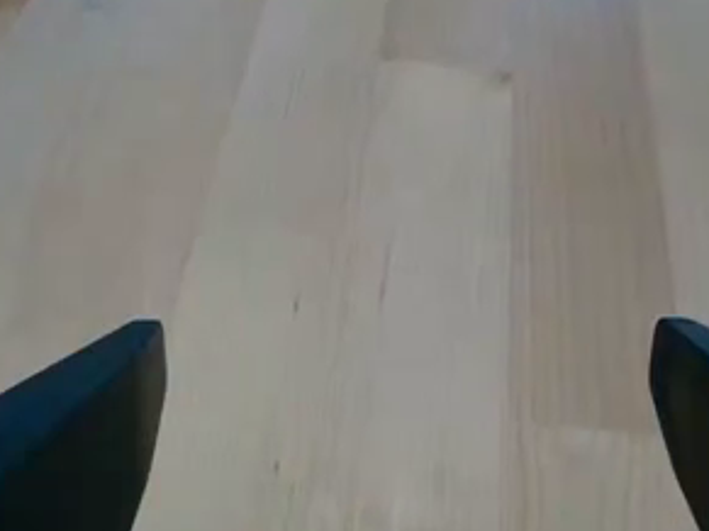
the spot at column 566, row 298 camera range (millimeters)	229
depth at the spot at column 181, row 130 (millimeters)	260
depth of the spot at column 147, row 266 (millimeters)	232
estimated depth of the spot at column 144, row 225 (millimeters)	240
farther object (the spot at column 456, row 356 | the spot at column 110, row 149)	spot at column 110, row 149
